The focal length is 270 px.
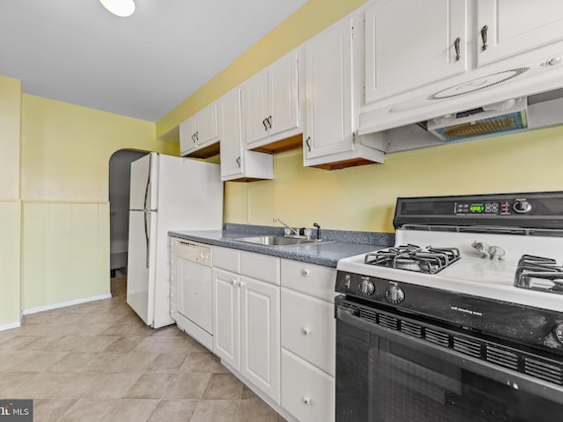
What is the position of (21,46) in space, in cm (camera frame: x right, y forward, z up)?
(-225, 229, 142)

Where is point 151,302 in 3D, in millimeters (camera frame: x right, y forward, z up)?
(-1240, 2543, -879)

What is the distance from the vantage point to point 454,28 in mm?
1090

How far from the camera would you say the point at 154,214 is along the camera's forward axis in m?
2.52

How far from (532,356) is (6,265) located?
397cm

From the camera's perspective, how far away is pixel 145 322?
2594 mm

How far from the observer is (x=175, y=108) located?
11.8ft

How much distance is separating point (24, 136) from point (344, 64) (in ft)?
12.0

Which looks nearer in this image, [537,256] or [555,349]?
[555,349]

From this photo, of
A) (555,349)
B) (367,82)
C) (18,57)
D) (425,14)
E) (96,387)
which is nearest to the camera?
(555,349)

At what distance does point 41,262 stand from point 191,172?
2.20 meters

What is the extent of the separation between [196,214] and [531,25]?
265 centimetres

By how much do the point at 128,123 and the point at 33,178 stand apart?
133cm

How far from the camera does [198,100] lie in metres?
3.16

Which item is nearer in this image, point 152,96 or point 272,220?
point 272,220

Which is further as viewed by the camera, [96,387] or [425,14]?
[96,387]

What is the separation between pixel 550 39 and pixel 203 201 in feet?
8.67

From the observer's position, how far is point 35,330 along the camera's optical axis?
8.62ft

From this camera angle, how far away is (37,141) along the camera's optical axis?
3129mm

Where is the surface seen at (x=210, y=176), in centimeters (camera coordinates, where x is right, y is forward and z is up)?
(-78, 290, 38)

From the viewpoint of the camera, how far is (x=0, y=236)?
2.66 m

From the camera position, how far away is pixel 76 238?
338 centimetres

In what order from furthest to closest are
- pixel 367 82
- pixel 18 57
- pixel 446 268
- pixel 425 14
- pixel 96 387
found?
pixel 18 57 → pixel 96 387 → pixel 367 82 → pixel 425 14 → pixel 446 268
